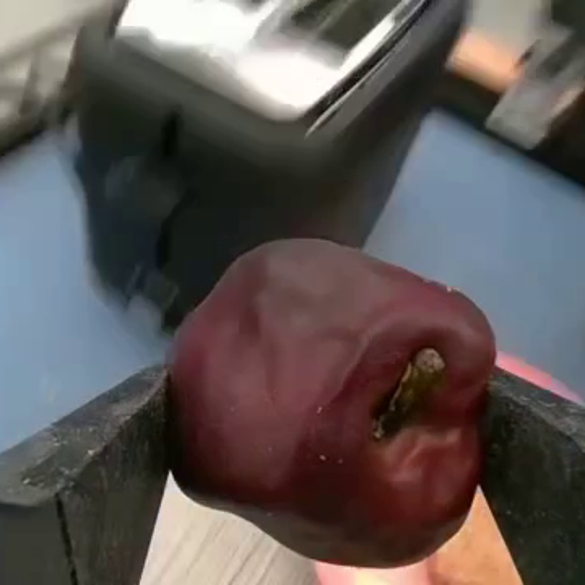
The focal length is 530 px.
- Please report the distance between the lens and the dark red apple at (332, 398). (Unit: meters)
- 0.079 m
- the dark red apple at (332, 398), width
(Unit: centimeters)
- 5.7 cm
